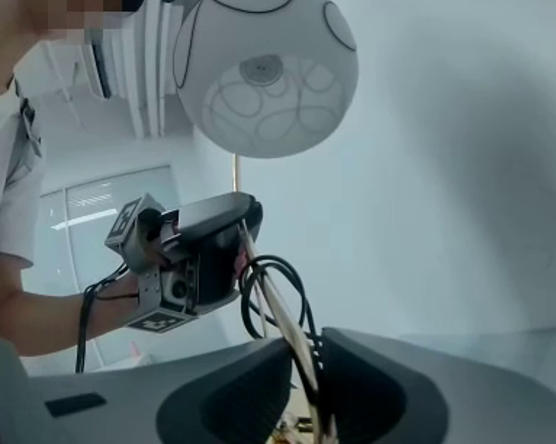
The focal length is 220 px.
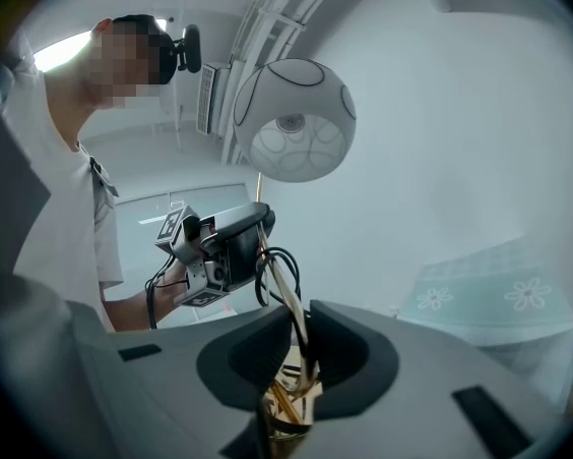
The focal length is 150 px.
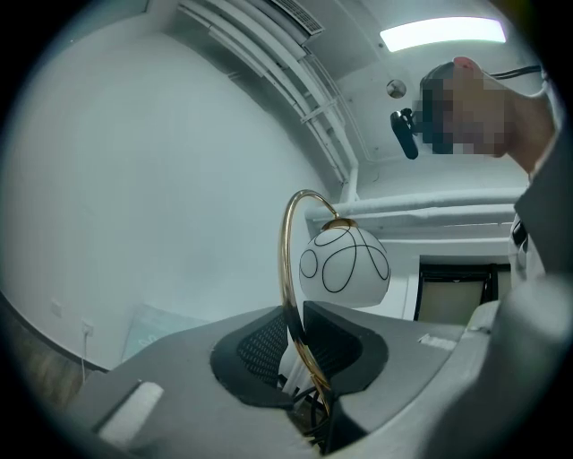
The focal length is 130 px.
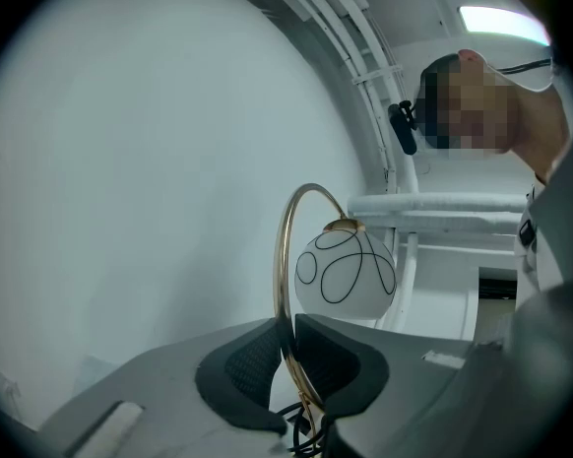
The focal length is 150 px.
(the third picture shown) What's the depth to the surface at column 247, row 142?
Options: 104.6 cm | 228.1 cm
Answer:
104.6 cm
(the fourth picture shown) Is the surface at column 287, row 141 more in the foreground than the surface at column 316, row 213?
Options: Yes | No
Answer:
Yes
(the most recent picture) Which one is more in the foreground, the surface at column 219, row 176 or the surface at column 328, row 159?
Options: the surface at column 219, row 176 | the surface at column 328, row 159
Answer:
the surface at column 219, row 176
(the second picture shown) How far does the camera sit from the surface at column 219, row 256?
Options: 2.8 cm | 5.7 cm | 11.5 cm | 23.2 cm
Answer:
23.2 cm
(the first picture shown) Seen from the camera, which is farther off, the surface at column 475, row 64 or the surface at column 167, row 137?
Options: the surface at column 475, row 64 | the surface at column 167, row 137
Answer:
the surface at column 167, row 137
